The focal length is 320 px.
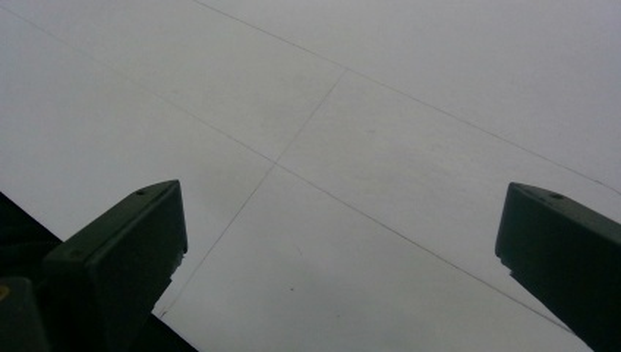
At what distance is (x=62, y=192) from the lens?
0.203m

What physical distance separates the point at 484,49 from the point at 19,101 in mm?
350

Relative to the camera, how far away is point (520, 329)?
0.164 meters

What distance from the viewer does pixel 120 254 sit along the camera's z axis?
0.062 metres

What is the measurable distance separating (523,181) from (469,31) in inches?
5.08

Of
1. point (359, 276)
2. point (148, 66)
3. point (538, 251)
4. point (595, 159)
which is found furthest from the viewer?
point (148, 66)

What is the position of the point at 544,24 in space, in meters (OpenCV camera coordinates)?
(0.186, -0.120, 0.250)

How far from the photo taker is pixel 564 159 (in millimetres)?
202

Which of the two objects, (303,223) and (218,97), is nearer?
(303,223)

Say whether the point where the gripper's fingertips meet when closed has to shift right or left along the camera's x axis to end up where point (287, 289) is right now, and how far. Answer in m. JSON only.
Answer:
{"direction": "left", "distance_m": 0.021}

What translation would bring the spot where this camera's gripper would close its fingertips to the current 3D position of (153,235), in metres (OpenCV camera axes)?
(-0.045, 0.007, -0.039)

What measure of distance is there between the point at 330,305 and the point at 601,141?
0.204 m

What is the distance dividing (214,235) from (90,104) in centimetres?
14.2

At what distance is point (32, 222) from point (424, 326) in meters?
0.239

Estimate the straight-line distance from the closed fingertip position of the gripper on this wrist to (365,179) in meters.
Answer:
0.093

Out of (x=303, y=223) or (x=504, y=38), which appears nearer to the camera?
(x=303, y=223)

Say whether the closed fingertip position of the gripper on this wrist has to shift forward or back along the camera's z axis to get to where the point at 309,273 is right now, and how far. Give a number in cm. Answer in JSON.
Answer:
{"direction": "forward", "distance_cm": 6.7}

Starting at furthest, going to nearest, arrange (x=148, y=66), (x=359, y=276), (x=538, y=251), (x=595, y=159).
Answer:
(x=148, y=66), (x=595, y=159), (x=359, y=276), (x=538, y=251)

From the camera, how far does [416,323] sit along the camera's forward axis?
167mm

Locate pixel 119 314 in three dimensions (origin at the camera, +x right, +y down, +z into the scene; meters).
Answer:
(-0.036, 0.027, 0.060)

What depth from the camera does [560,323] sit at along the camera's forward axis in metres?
0.165

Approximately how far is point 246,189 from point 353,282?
0.085 metres

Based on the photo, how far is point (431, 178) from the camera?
0.657 ft

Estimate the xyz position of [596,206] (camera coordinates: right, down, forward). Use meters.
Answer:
(0.171, 0.018, 0.188)

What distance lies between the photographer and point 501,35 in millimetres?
247

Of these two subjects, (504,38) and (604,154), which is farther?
(504,38)

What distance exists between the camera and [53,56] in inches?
9.89
